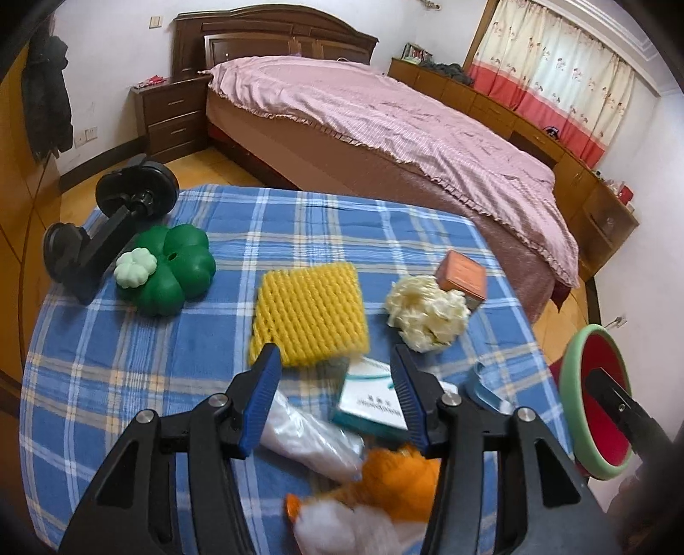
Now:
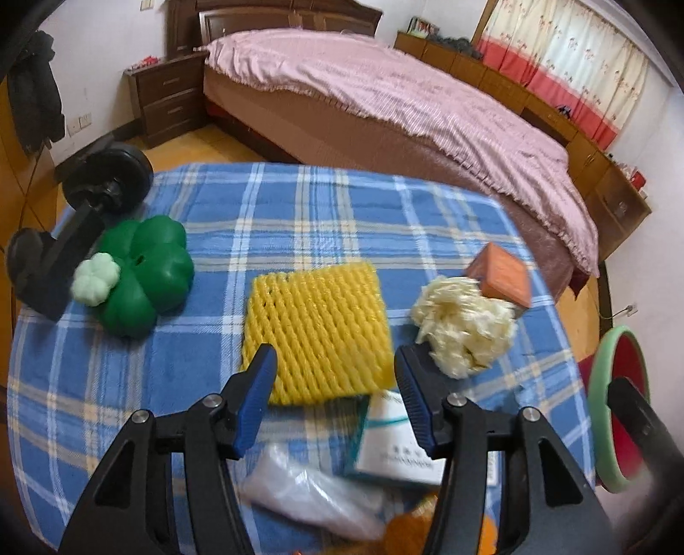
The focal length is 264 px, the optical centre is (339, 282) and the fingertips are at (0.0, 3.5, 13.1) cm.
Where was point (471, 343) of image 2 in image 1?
[430, 323]
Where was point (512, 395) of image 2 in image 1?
[473, 372]
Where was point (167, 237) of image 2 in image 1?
[193, 241]
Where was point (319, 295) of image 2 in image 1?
[313, 285]
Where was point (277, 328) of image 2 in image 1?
[281, 308]
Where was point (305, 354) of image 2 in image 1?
[301, 325]
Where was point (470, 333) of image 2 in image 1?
[428, 314]
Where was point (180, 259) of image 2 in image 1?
[206, 257]
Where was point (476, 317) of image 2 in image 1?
[433, 302]
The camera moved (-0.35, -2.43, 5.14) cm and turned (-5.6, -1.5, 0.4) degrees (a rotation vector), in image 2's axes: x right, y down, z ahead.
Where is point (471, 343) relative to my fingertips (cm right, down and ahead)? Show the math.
Match in image 1: (430, 323)
Lens distortion: too large to triangulate
Estimated depth ~ 13.9 cm
Right of the camera ~ 7.8 cm
Down from the camera ~ 3.6 cm
Offset = (right, down, depth) - fingertips = (7.8, 3.6, 13.9) - (0.0, 3.5, 13.1) = (7.8, 0.1, 0.8) cm
Is that point where the fingertips would close? no
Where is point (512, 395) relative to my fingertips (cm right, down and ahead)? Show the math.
Match in image 1: (473, 372)
Lens distortion: too large to triangulate
Estimated depth ~ 13.8 cm
Right of the camera ~ 11.8 cm
Down from the camera ~ 7.7 cm
Offset = (right, down, depth) - fingertips = (11.8, 7.7, 13.8) - (0.0, 3.5, 13.1) = (11.8, 4.2, 0.7) cm
Is that point where the fingertips would close? no
